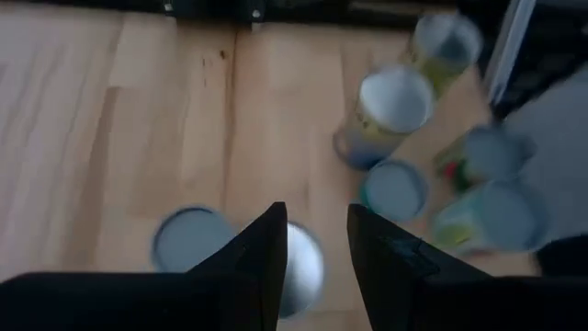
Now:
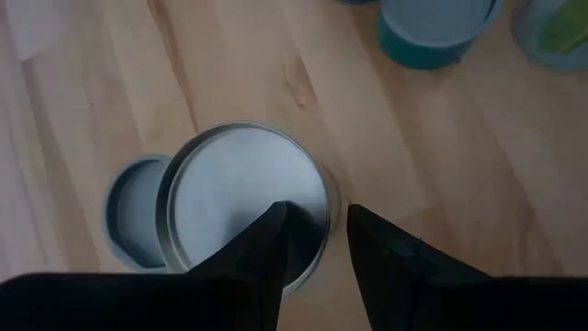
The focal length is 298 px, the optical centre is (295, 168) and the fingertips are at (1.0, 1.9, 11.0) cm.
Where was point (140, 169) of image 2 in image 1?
[184, 213]
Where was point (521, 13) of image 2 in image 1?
[432, 218]
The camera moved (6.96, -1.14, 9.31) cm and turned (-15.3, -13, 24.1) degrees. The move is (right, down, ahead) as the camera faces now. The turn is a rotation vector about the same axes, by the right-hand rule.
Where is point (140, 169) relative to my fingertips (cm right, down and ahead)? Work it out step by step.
In image 1: (184, 213)
Lens distortion: small
Without the rotation = (184, 213) rotated by (15.3, 13, -24.1) degrees = (266, 160)
Shift in x = 266 - 140 = 126 px
Pixels from centre = 266 - 295 = -29 px
Depth = (focal length * move right - pixels from centre * move ahead) / shift = (298 * 6.96 - (-29) * 9.31) / 126 = (2074.08 - (-269.99)) / 126 = 2344.07 / 126 = 18.6 cm
Right of the camera = (x - centre x) * depth / focal length = (140 - 295) * 18.6 / 298 = -9.7 cm
Down from the camera = (y - centre y) * depth / focal length = (169 - 168) * 18.6 / 298 = 0.1 cm
Offset = (right, down, depth) - fingertips = (-9.7, 0.1, 18.6) - (1.0, 1.9, 11.0) = (-10.7, -1.8, 7.6) cm
Between the fingers? no
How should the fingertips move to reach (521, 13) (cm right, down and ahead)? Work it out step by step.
In image 1: (432, 218)
Lens distortion: small
Without the rotation = (432, 218) rotated by (15.3, 13, -24.1) degrees = (520, 55)
Shift in y = 55 - 13 = 42 px
Pixels from centre = 55 - 168 = -113 px
Depth = (focal length * move down - pixels from centre * move ahead) / shift = (298 * (-1.14) - (-113) * 9.31) / 42 = (-339.72 - (-1052.03)) / 42 = 712.31 / 42 = 17.0 cm
Right of the camera ~ 13.1 cm
Down from the camera ~ -9.0 cm
Offset = (right, down, depth) - fingertips = (13.1, -9.0, 17.0) - (1.0, 1.9, 11.0) = (12.1, -10.9, 6.0) cm
Between the fingers? no
